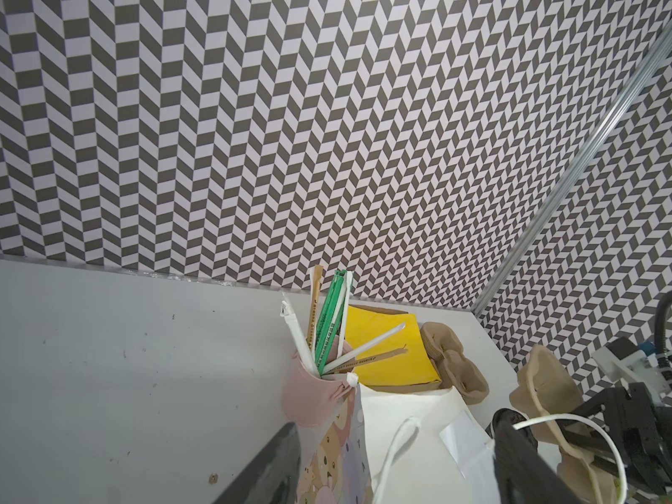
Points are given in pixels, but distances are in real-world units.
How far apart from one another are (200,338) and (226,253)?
0.189 meters

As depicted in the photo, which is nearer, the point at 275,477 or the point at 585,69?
the point at 275,477

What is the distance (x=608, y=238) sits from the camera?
2.111ft

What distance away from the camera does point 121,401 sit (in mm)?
433

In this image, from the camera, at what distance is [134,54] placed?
0.494 metres

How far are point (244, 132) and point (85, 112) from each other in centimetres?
20.8

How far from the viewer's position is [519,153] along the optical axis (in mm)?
687

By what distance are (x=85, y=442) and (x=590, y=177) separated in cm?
117.0

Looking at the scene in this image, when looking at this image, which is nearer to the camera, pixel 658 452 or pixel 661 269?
pixel 658 452

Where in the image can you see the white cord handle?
[393,454]

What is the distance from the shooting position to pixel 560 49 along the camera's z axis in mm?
567

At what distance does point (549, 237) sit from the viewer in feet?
2.609

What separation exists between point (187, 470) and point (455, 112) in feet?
2.460

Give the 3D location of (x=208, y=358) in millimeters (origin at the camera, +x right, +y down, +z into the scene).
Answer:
(-208, 173, 516)

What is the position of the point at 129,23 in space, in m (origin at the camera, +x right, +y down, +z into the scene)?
(-0.269, -0.287, 0.477)

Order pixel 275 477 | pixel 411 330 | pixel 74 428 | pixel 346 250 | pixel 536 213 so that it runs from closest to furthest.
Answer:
pixel 275 477 < pixel 74 428 < pixel 411 330 < pixel 346 250 < pixel 536 213

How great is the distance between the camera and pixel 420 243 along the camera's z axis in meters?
0.773

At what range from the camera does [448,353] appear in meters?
0.619
